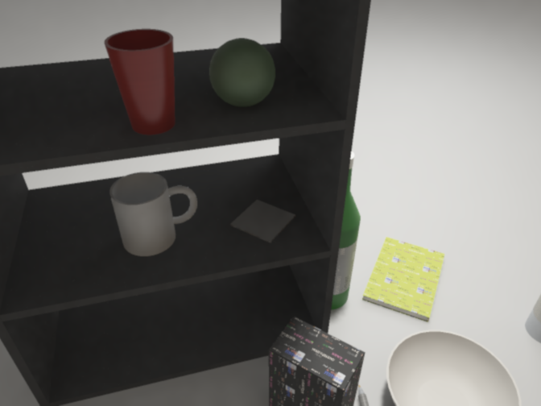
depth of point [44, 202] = 718 millimeters.
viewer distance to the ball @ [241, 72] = 483 millimeters.
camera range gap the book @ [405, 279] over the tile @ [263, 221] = 181 millimeters.
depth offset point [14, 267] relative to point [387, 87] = -960 millimeters.
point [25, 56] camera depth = 1781 millimeters.
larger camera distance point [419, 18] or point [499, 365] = Point [419, 18].
